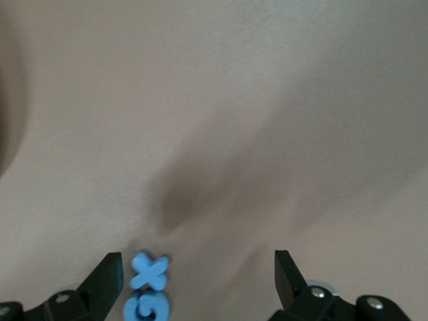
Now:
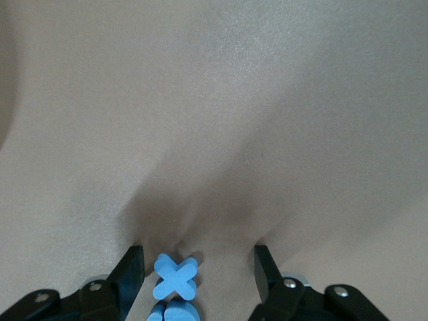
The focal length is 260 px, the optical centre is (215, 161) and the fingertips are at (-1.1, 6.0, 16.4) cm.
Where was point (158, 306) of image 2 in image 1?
[135, 294]
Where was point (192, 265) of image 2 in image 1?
[163, 262]
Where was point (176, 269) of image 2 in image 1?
[150, 264]
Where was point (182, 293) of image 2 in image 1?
[153, 285]
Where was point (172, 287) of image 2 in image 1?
[146, 280]
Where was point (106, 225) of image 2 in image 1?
[96, 227]
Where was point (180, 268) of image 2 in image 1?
[153, 264]
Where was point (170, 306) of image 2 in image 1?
[144, 294]
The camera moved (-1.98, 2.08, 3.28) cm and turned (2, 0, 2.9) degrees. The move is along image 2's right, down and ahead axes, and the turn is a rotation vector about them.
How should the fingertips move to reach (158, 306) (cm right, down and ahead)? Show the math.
Match in image 1: (135, 294)
Lens distortion: small
Without the rotation = (135, 294) rotated by (-2, 0, -2.9) degrees = (141, 310)
Parallax in x = 141 - 158 = -17 px
Pixels from centre = 141 - 215 = -74 px
Depth = (focal length · move right - pixels from centre · move ahead) / parallax = (260 · (-1.98) - (-74) · 3.28) / (-17) = (-514.8 - (-242.72)) / (-17) = -272.08 / (-17) = 16.0 cm
Right of the camera = (x - centre x) · depth / focal length = (158 - 215) · 16.0 / 260 = -3.5 cm
Down from the camera = (y - centre y) · depth / focal length = (306 - 161) · 16.0 / 260 = 8.9 cm
From the fingertips = (right, down, depth) - fingertips = (-3.5, 8.9, 16.0) - (-1.1, 6.0, 16.4) = (-2.4, 2.9, -0.4) cm
Between the fingers? no
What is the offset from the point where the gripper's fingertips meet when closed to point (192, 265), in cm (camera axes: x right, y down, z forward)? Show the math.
Match in image 1: (163, 262)
Lens distortion: small
Without the rotation = (163, 262) rotated by (-2, 0, -2.9) degrees = (168, 275)
Parallax in x = 168 - 192 = -24 px
Pixels from centre = 168 - 215 = -47 px
Depth = (focal length · move right - pixels from centre · move ahead) / parallax = (260 · (-1.98) - (-47) · 3.28) / (-24) = (-514.8 - (-154.16)) / (-24) = -360.64 / (-24) = 15.0 cm
Right of the camera = (x - centre x) · depth / focal length = (192 - 215) · 15.0 / 260 = -1.3 cm
Down from the camera = (y - centre y) · depth / focal length = (265 - 161) · 15.0 / 260 = 6.0 cm
From the fingertips = (right, down, depth) - fingertips = (-1.3, 6.0, 15.0) - (-1.1, 6.0, 16.4) = (-0.2, 0.0, -1.4) cm
Between the fingers? yes
